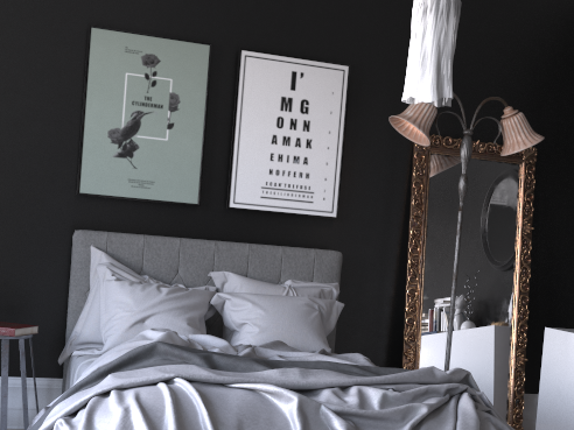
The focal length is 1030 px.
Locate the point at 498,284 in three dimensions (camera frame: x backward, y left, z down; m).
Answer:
(-7.51, -1.56, 0.51)

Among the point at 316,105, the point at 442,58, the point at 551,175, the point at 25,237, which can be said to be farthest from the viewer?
the point at 551,175

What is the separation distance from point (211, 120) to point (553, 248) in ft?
9.07

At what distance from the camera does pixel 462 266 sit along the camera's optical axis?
744cm

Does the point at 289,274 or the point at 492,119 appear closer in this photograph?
the point at 289,274

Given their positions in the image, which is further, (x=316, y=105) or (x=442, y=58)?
(x=316, y=105)

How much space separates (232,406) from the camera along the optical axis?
4.43 meters

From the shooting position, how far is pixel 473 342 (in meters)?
7.42

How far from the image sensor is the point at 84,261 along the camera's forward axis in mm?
6686

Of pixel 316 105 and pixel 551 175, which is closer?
pixel 316 105

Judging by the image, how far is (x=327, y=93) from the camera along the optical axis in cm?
722

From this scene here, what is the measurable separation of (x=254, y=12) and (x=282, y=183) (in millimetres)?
1162

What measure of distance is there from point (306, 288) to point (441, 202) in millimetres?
1246

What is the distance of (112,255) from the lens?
6.72m

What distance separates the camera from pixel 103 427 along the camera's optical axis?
14.0ft

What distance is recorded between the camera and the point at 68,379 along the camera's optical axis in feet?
21.0

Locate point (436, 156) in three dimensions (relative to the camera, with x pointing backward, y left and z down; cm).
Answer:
(-746, -108, -42)

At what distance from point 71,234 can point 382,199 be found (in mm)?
2144

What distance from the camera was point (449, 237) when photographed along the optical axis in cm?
743

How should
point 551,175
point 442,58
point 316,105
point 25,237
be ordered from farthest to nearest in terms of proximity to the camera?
point 551,175, point 316,105, point 25,237, point 442,58

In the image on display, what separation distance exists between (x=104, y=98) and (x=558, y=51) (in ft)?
11.1

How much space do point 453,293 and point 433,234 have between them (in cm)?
71

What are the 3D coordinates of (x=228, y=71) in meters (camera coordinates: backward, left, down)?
(-7.09, 0.39, -0.96)
